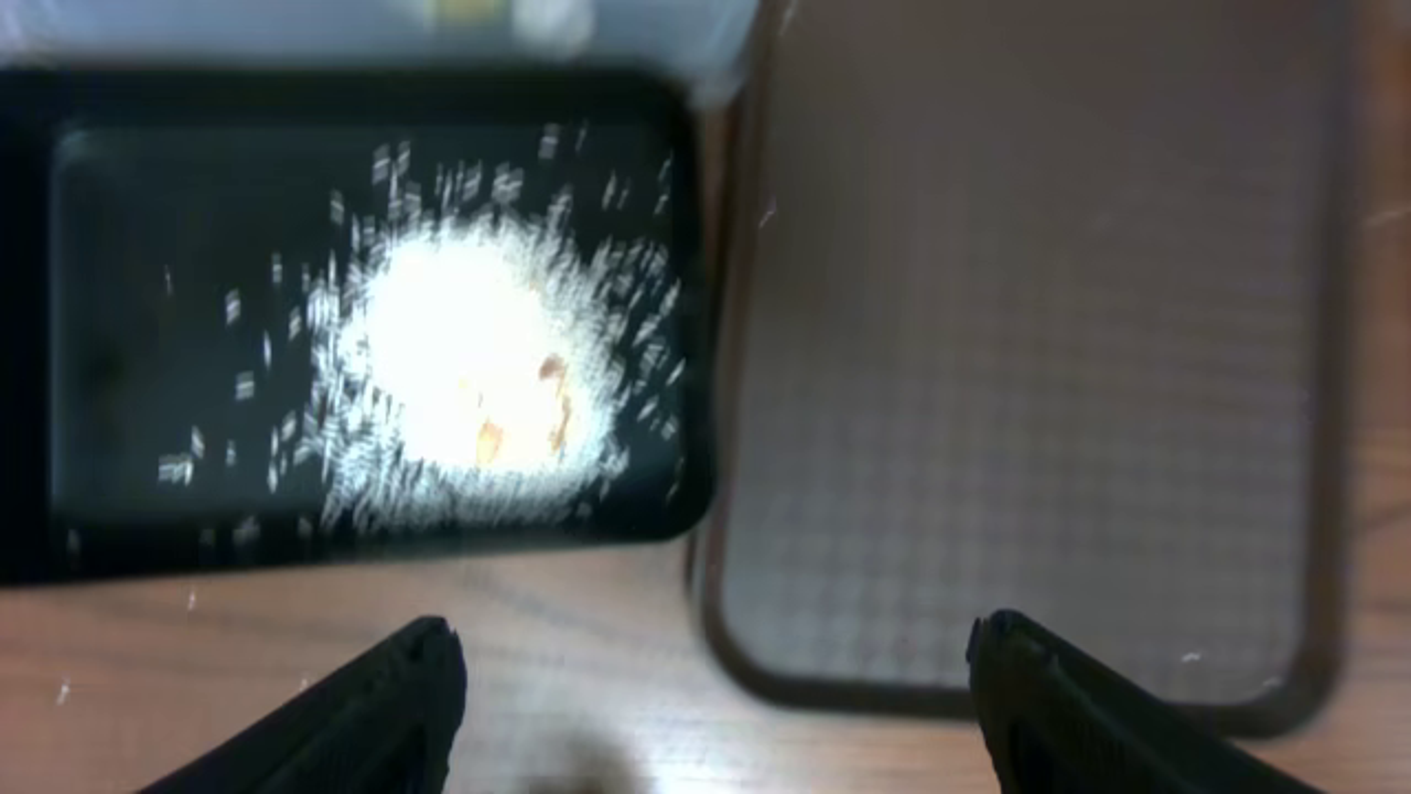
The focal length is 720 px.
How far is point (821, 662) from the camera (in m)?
0.31
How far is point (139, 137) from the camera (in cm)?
28.9
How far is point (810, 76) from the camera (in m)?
0.32
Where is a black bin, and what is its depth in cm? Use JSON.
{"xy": [133, 351], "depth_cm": 28.4}
